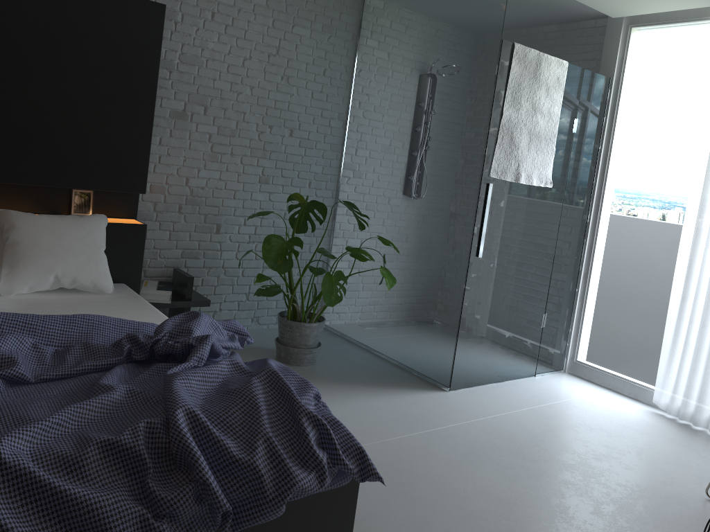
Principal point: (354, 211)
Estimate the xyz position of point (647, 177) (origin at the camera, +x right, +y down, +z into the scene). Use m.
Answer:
(1.95, -0.22, 4.08)

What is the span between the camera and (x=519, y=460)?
2.87 meters

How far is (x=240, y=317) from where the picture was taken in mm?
4349

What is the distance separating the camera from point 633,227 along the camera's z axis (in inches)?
163

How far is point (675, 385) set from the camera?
3718 millimetres

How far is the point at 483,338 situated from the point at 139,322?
7.31ft

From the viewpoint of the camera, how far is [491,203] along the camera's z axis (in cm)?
366

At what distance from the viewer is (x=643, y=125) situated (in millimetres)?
4120

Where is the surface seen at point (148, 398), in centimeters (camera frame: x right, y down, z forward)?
(-56, 50, 165)

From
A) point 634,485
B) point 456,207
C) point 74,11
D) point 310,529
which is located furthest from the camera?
point 456,207

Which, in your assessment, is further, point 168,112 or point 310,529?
point 168,112

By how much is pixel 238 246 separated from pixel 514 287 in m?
1.88

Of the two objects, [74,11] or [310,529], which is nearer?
[310,529]

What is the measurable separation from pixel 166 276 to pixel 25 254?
1.11 m

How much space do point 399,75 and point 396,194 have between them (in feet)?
2.70

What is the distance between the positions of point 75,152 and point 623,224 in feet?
11.5

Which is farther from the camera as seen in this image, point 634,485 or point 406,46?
point 406,46

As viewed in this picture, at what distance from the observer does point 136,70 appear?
350 cm

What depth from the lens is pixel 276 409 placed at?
1689mm

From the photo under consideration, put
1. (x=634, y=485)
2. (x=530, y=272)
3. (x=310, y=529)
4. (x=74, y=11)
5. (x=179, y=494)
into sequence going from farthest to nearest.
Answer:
(x=530, y=272), (x=74, y=11), (x=634, y=485), (x=310, y=529), (x=179, y=494)

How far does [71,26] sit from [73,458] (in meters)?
2.61

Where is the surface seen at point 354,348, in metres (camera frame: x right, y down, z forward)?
(0.00, 0.96, 4.30)

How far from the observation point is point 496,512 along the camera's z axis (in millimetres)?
2398
